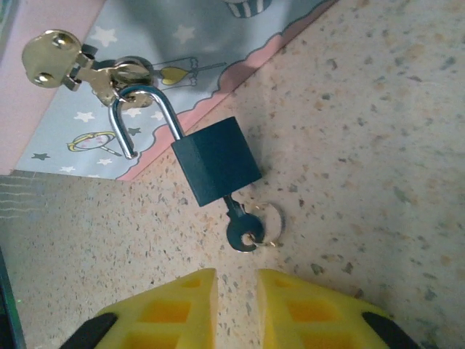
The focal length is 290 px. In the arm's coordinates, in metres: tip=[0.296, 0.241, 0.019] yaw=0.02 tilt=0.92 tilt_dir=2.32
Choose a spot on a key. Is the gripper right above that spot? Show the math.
Key: pixel (240, 231)
Going straight down, the gripper lands at: (260, 278)
Offset right in the image ≈ -0.004 m
Offset up in the image ≈ 0.017 m
Image right, in the arm's axes = (cos(yaw), sin(yaw)) = (cos(0.02), sin(0.02)) = (1.000, 0.020)
Image up, in the arm's axes = (-sin(yaw), cos(yaw)) = (-0.020, 1.000)
Move = offset right * image right + offset up * image up = -0.004 * (1.000, 0.020) + 0.017 * (-0.020, 1.000) = (-0.004, 0.017) m
Goal = tip + move = (0.296, 0.241) + (-0.004, 0.017) = (0.292, 0.258) m
Length of the move = sqrt((-0.004)^2 + 0.017^2) = 0.017 m
Lined up (within 0.02 m)? 0.017 < 0.02, so yes
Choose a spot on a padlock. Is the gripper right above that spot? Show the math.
Padlock: pixel (216, 169)
Going straight down, the gripper lands at: (260, 278)
Offset right in the image ≈ -0.002 m
Offset up in the image ≈ 0.037 m
Image right, in the arm's axes = (cos(yaw), sin(yaw)) = (cos(0.02), sin(0.02)) = (1.000, 0.020)
Image up, in the arm's axes = (-sin(yaw), cos(yaw)) = (-0.020, 1.000)
Move = offset right * image right + offset up * image up = -0.002 * (1.000, 0.020) + 0.037 * (-0.020, 1.000) = (-0.003, 0.037) m
Goal = tip + move = (0.296, 0.241) + (-0.003, 0.037) = (0.293, 0.278) m
Length of the move = sqrt((-0.003)^2 + 0.037^2) = 0.037 m
Lined up (within 0.02 m)? 0.037 >= 0.02, so no
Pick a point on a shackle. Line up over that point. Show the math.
Shackle: pixel (168, 115)
Going straight down, the gripper lands at: (260, 278)
Offset right in the image ≈ -0.014 m
Offset up in the image ≈ 0.056 m
Image right, in the arm's axes = (cos(yaw), sin(yaw)) = (cos(0.02), sin(0.02)) = (1.000, 0.020)
Image up, in the arm's axes = (-sin(yaw), cos(yaw)) = (-0.020, 1.000)
Move = offset right * image right + offset up * image up = -0.014 * (1.000, 0.020) + 0.056 * (-0.020, 1.000) = (-0.015, 0.056) m
Goal = tip + move = (0.296, 0.241) + (-0.015, 0.056) = (0.281, 0.297) m
Length of the move = sqrt((-0.015)^2 + 0.056^2) = 0.058 m
Lined up before moving (within 0.02 m)? 0.058 >= 0.02, so no
